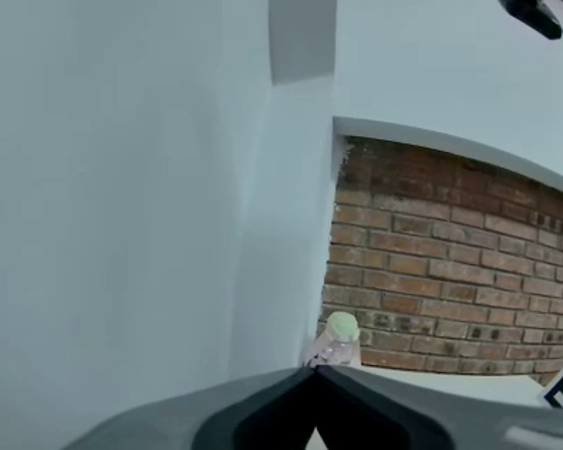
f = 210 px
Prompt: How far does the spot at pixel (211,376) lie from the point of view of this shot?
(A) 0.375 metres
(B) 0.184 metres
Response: (A)

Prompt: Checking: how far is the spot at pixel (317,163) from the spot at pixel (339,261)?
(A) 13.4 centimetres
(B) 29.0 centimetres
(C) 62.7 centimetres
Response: (B)

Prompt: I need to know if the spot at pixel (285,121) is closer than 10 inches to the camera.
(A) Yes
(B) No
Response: (B)

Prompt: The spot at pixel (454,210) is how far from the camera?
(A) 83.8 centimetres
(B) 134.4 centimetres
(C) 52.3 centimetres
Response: (C)

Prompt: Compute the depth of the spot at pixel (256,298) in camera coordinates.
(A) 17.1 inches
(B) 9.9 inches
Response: (A)

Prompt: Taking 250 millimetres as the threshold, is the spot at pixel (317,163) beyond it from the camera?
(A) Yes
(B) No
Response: (A)

